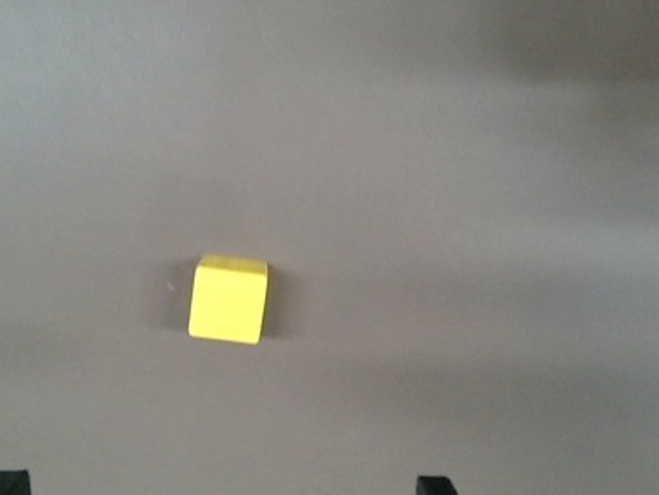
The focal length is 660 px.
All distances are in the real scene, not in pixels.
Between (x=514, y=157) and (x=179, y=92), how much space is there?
24.8cm

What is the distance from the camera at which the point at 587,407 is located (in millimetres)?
528

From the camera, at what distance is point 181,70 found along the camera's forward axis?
0.463 m

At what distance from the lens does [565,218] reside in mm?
501

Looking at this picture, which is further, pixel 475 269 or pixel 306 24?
pixel 475 269

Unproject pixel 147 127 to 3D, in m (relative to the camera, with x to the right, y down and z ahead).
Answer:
(-0.133, -0.087, 0.468)

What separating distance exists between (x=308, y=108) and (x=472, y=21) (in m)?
0.130

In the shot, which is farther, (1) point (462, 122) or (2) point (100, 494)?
(2) point (100, 494)

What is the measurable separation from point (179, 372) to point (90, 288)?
0.312 ft

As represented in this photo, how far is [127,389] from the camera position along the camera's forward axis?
501 millimetres

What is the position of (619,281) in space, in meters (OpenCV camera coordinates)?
(0.218, 0.026, 0.512)

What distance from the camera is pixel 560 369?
1.709 feet

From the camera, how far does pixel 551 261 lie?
0.506 metres

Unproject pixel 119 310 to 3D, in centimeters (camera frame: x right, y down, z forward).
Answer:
(-16.2, 4.8, 49.0)

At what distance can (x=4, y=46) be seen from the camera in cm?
45.1

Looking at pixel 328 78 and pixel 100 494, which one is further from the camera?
pixel 100 494

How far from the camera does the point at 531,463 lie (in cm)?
53.3

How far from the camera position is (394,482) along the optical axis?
0.529 m

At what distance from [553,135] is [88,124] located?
1.110 feet

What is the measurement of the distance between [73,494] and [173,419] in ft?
0.350

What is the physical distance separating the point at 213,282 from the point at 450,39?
0.239 meters
